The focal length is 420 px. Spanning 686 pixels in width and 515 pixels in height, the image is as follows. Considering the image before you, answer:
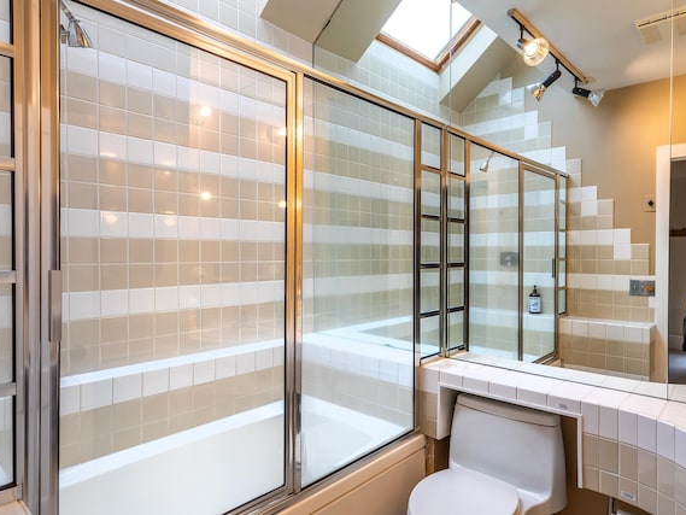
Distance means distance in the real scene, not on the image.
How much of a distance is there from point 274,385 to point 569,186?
1780 millimetres

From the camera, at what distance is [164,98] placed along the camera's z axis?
181 centimetres

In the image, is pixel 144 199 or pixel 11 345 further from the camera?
pixel 144 199

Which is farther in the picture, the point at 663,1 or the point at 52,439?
the point at 663,1

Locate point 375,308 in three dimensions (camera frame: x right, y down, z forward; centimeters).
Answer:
(17, 26, 216)

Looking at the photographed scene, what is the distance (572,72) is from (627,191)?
67 centimetres

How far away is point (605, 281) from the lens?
2061mm

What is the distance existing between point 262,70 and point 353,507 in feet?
5.75

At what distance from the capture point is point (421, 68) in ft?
9.17

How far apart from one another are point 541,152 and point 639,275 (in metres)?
0.80

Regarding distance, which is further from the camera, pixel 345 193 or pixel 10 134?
pixel 345 193

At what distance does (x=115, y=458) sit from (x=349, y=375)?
3.41 ft

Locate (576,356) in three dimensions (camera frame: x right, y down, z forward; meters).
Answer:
(1.18, 0.50, 2.09)

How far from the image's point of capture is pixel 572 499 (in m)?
1.78

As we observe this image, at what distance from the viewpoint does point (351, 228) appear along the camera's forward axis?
2.13m

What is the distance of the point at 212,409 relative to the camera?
6.63ft

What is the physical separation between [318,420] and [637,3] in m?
2.28

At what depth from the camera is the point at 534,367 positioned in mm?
1996

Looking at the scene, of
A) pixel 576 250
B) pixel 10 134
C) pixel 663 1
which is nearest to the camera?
pixel 10 134

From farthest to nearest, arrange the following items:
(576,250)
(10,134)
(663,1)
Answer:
(576,250), (663,1), (10,134)

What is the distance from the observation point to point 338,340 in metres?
2.03

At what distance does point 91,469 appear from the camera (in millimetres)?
1598

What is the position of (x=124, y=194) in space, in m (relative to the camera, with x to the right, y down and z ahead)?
(-0.88, -0.25, 1.70)
